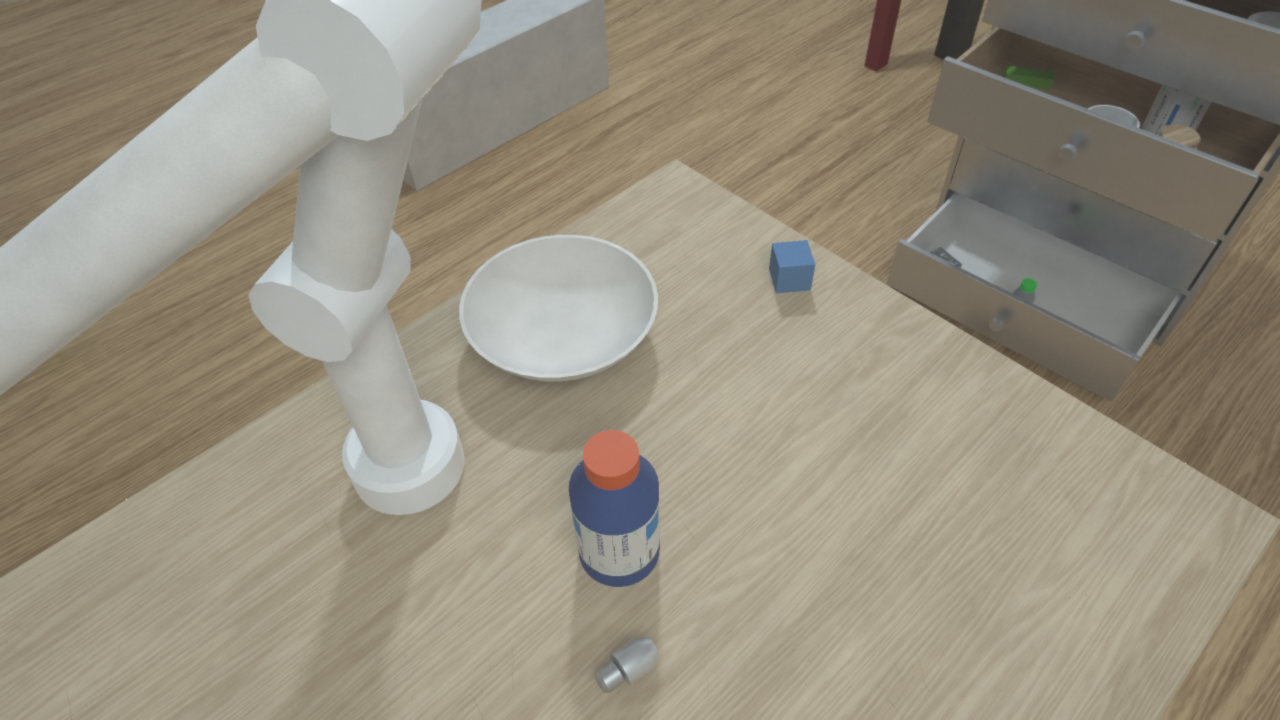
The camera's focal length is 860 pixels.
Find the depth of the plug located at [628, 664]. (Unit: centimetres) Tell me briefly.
Its depth is about 47.0 cm.

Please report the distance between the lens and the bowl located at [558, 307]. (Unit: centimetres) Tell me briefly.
66.9 cm or so.

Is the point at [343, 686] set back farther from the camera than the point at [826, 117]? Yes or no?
no

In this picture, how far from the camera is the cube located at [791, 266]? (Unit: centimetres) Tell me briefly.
Estimated at 65.8 cm.

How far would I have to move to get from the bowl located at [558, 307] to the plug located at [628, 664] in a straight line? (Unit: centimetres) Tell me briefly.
About 29.4 cm apart.

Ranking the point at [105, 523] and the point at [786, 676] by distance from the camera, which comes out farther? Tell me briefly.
I'd go with the point at [105, 523].

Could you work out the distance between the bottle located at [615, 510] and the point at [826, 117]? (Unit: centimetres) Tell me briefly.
About 208.2 cm apart.

